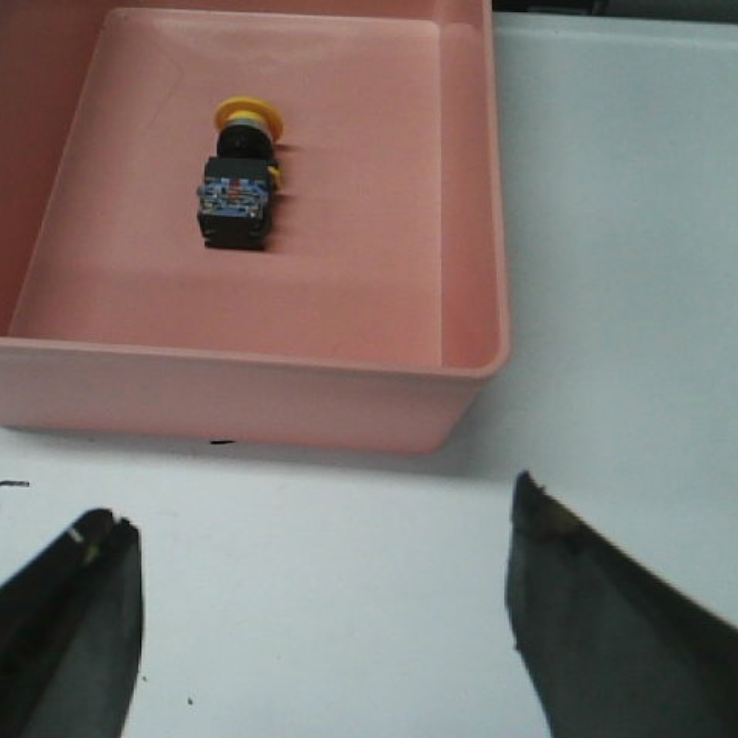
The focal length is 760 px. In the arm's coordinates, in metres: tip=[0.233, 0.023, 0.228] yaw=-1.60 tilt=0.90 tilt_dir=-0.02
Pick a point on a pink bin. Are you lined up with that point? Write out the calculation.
Pink bin: at (40, 275)
Where the gripper would land if lowered vertically: (334, 712)
Offset right in the picture ≈ -0.145 m
Offset up in the picture ≈ 0.208 m
Picture right, in the arm's axes = (cos(yaw), sin(yaw)) = (cos(-1.60), sin(-1.60)) = (-0.029, -1.000)
Picture up, in the arm's axes = (-sin(yaw), cos(yaw)) = (1.000, -0.029)
Move = offset right · picture right + offset up · picture up = -0.145 · (-0.029, -1.000) + 0.208 · (1.000, -0.029) = (0.212, 0.139) m
Goal = tip + move = (0.233, 0.023) + (0.212, 0.139) = (0.445, 0.162) m
Length of the move = √(0.212² + 0.139²) = 0.254 m
Lined up (within 0.02 m)? 0.254 ≥ 0.02, so no
